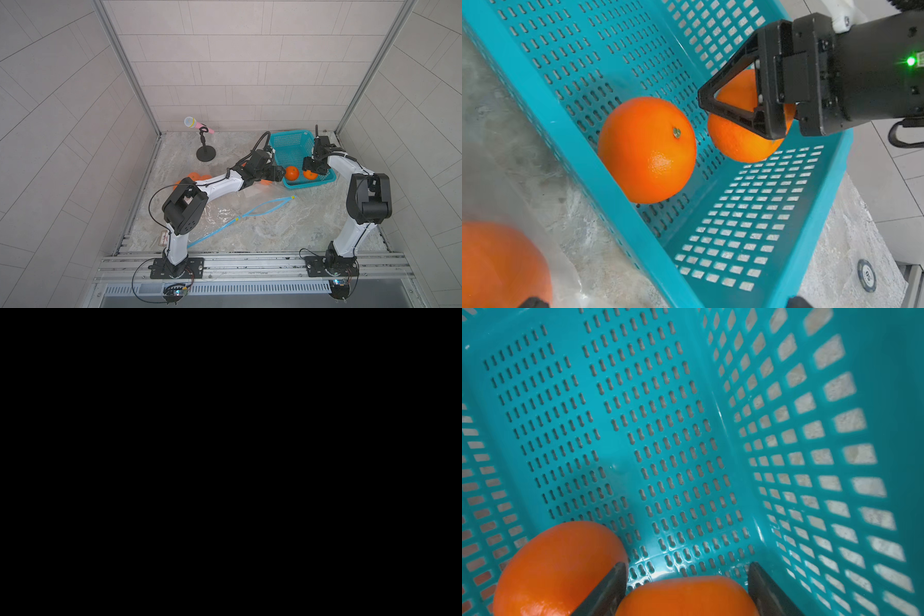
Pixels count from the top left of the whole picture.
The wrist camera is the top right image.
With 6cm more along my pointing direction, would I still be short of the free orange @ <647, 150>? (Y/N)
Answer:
Y
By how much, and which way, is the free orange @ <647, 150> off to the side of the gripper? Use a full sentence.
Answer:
The sideways correction needed to align the end effector with the free orange @ <647, 150> is 1.5cm left.
